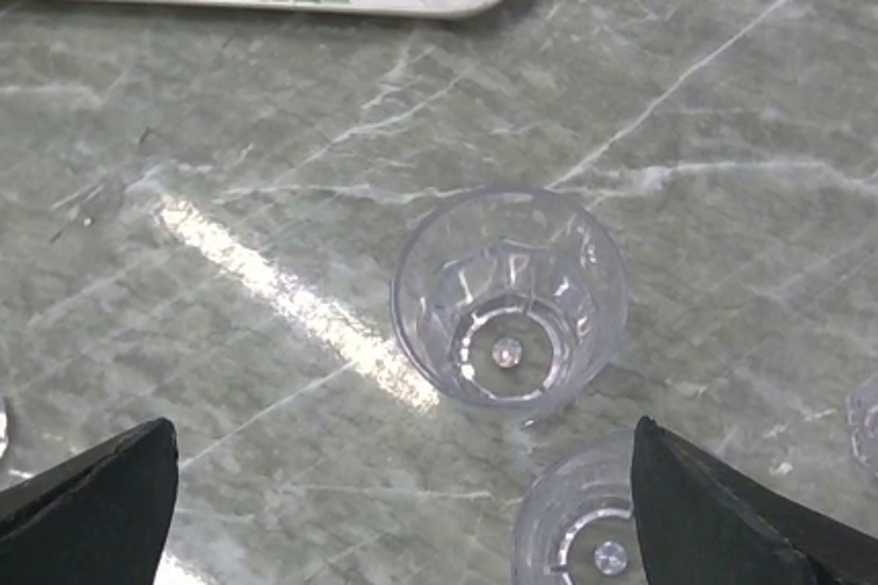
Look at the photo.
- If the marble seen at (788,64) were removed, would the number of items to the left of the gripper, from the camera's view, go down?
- No.
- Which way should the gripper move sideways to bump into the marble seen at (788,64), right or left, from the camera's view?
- Right.
